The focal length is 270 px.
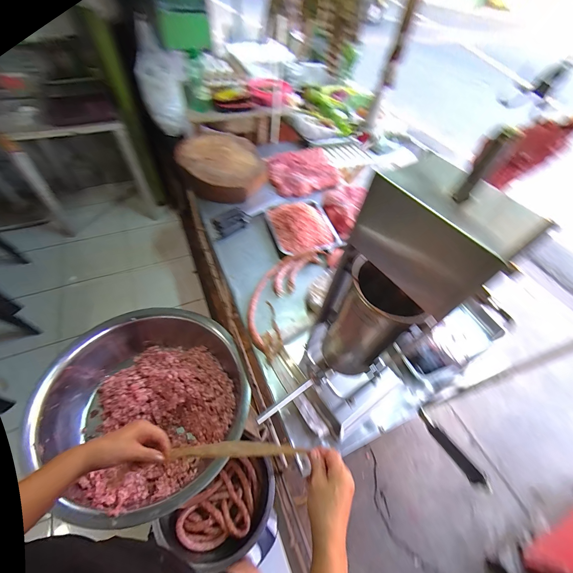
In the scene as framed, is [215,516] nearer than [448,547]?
Yes

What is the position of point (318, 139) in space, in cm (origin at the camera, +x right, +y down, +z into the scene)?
(18.1, -84.0, 153.4)

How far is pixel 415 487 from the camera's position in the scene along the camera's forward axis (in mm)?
1233

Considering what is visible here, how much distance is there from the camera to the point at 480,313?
74.1cm

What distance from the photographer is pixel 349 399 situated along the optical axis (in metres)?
0.720

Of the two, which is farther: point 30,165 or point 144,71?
point 30,165

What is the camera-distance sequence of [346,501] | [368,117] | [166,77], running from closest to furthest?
[346,501] < [368,117] < [166,77]

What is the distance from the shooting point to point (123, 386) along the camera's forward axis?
84.5cm

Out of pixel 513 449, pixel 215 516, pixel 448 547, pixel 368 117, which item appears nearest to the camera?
pixel 368 117

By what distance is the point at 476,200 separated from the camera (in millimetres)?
326

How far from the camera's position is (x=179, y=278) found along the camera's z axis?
1723 mm

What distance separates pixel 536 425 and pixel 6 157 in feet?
11.028

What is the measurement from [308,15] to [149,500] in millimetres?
1719

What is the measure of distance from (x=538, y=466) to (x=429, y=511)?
0.750 meters

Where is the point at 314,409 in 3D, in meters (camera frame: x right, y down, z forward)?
(0.075, 0.336, 0.730)

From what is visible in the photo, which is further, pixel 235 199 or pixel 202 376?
pixel 235 199

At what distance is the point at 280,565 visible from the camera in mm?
962

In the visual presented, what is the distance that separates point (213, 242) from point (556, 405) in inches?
79.39

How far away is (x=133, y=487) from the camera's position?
2.351ft

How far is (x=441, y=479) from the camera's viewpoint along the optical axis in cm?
123.1

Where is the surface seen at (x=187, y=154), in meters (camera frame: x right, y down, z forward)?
(-0.453, -0.605, 1.227)

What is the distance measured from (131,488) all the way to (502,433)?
5.973 feet

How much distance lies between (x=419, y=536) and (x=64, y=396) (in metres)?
1.486
